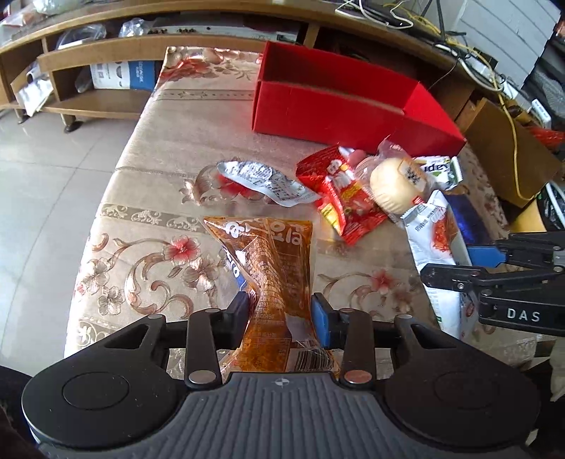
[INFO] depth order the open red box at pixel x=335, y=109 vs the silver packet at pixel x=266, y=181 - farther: The open red box.
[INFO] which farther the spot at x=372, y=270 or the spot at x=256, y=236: The spot at x=372, y=270.
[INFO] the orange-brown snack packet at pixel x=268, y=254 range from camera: 15 cm.
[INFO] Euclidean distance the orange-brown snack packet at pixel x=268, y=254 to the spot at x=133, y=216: 14 cm.
